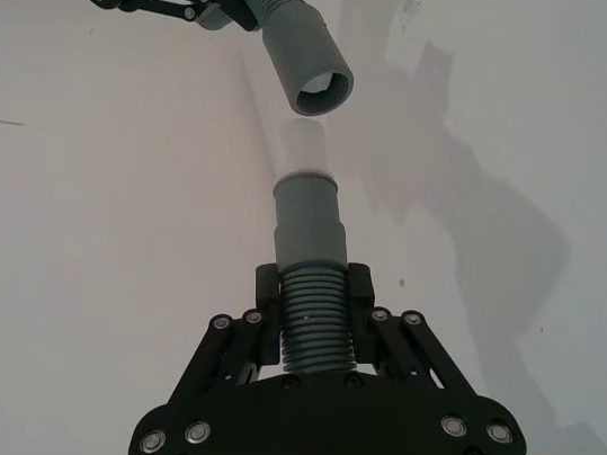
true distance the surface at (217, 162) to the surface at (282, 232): 37.7 centimetres
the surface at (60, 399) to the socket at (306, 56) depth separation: 27.4 centimetres
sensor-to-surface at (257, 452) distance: 10.2 centimetres
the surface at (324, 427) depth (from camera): 10.8 centimetres
